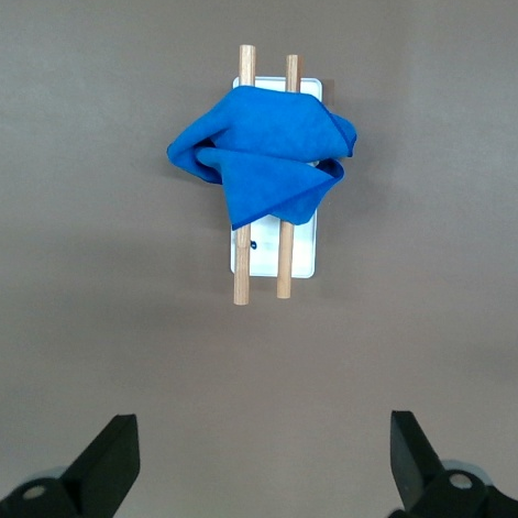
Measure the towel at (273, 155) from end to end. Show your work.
Physical size: about 13.2 cm
Opposite edges: (221, 99), (318, 204)
Apparent size = sqrt((318 - 221)^2 + (204 - 99)^2) = 143 px
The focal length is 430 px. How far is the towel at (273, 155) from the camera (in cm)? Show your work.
Depth = focal length * physical size / apparent size = 430 * 13.2 / 143 = 39.7 cm
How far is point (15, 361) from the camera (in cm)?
57.7
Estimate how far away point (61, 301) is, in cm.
56.0
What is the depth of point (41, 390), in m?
0.583
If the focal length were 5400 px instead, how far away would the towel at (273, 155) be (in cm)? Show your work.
Depth = focal length * physical size / apparent size = 5400 * 13.2 / 143 = 498.5 cm
